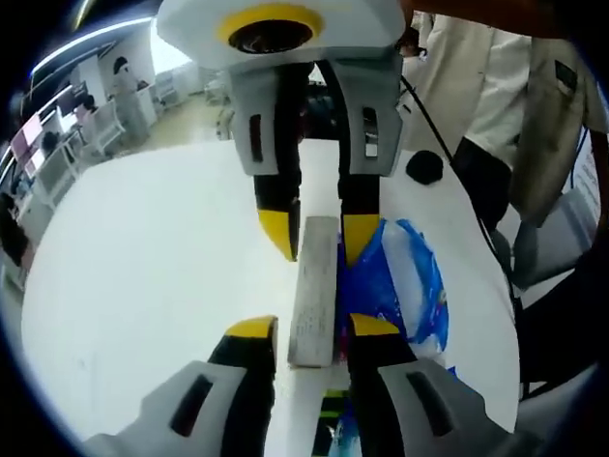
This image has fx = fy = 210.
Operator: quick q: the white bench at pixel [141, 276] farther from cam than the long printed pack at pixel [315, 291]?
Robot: Yes.
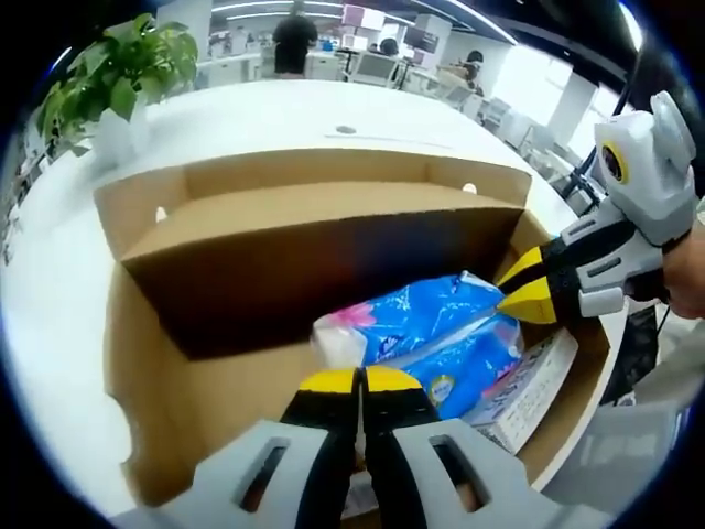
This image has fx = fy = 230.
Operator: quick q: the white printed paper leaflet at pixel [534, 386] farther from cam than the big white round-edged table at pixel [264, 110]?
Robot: No.
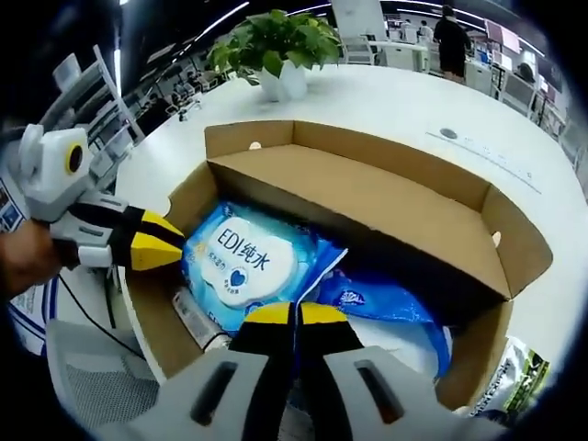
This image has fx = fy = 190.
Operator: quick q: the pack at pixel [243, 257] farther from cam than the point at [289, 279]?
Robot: Yes.
